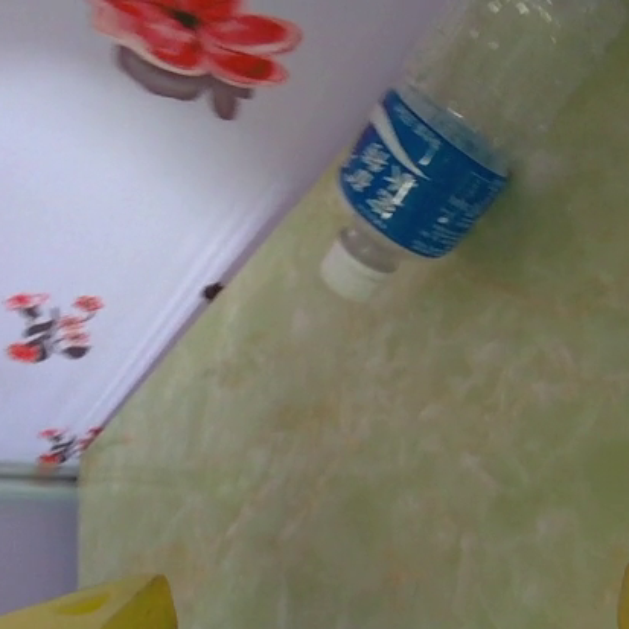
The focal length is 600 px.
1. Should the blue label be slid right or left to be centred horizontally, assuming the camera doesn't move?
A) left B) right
A
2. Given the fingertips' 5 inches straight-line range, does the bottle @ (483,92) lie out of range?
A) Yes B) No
A
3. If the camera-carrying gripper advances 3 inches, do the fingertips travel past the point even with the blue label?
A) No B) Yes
A
